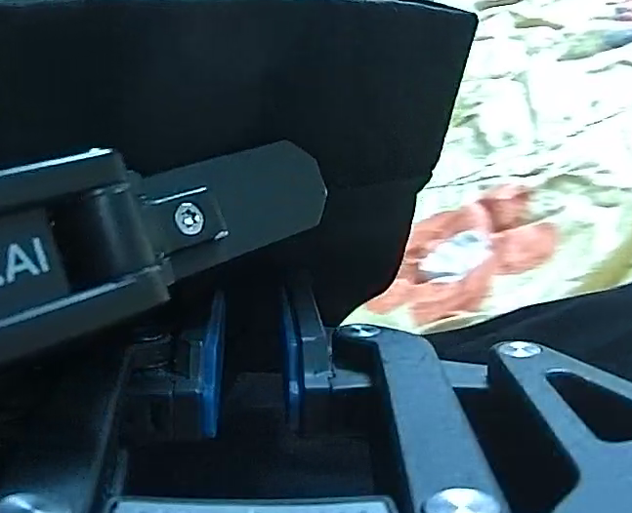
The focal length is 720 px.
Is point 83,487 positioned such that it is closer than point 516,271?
Yes

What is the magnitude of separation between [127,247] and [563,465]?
5.0cm

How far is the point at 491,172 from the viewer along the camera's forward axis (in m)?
0.387

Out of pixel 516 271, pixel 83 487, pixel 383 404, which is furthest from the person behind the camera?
pixel 516 271

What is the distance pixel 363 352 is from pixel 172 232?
0.031 metres

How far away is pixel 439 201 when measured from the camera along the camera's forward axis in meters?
0.397

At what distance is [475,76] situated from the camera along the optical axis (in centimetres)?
50.8

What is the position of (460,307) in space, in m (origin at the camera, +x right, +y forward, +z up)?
(0.062, 0.309, -0.023)

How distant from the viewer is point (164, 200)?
87 millimetres

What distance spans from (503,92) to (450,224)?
135mm

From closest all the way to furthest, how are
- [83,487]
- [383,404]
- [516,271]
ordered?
1. [83,487]
2. [383,404]
3. [516,271]

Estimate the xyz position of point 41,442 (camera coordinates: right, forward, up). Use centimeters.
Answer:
(-2.7, 6.8, -1.9)

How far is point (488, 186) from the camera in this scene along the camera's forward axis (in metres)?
0.379

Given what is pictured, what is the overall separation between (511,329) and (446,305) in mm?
58

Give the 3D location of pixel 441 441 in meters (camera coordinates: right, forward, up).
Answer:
(0.013, 0.073, -0.019)

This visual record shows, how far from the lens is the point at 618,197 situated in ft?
0.995

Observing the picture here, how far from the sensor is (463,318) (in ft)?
0.981

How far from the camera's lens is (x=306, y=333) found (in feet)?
0.336

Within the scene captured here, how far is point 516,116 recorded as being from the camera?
16.68 inches

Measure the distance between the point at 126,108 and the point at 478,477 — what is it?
0.207ft

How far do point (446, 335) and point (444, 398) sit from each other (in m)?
0.205
